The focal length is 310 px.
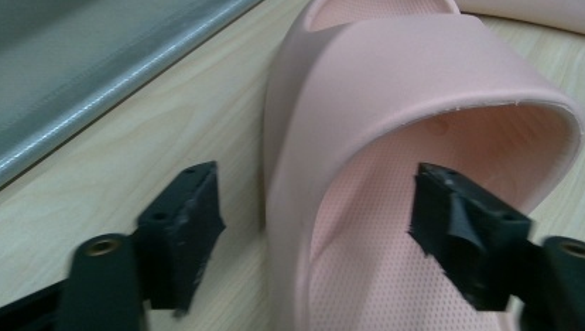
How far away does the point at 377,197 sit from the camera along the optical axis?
15.9cm

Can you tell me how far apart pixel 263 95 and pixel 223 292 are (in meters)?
0.11

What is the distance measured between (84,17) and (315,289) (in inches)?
7.69

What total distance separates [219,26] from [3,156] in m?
0.13

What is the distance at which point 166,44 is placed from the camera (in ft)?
0.56

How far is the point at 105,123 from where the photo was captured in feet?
0.51

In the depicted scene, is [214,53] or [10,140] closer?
[10,140]

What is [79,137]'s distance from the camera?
15.1 cm

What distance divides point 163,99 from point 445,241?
0.495 feet

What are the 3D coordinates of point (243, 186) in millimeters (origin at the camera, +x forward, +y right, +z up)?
(155, -25, -10)

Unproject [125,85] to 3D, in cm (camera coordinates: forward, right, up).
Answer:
(15.8, -8.7, 4.1)

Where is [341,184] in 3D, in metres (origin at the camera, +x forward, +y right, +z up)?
(0.158, 0.025, -0.010)

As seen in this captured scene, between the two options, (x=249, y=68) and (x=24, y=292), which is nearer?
(x=24, y=292)

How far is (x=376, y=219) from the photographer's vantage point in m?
0.15

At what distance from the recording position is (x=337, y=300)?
0.12m

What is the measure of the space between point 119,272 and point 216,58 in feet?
0.49

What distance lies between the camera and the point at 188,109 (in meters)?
0.17

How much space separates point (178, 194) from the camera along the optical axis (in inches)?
3.13

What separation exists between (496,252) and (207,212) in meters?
0.07

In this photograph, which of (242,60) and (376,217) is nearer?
(376,217)

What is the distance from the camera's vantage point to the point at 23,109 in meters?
0.15
